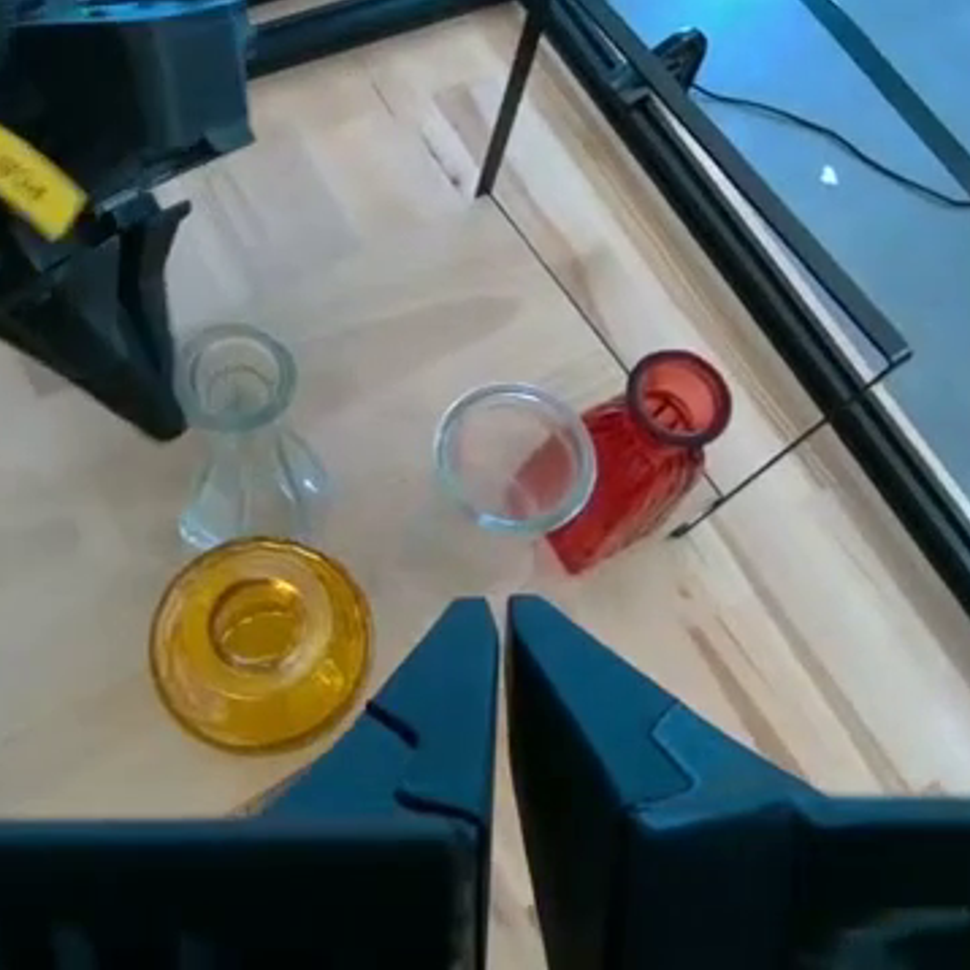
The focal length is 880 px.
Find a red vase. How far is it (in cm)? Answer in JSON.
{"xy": [654, 426], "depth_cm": 29.8}
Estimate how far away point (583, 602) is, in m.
0.432
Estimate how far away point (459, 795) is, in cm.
6.0
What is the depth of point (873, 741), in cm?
42.3
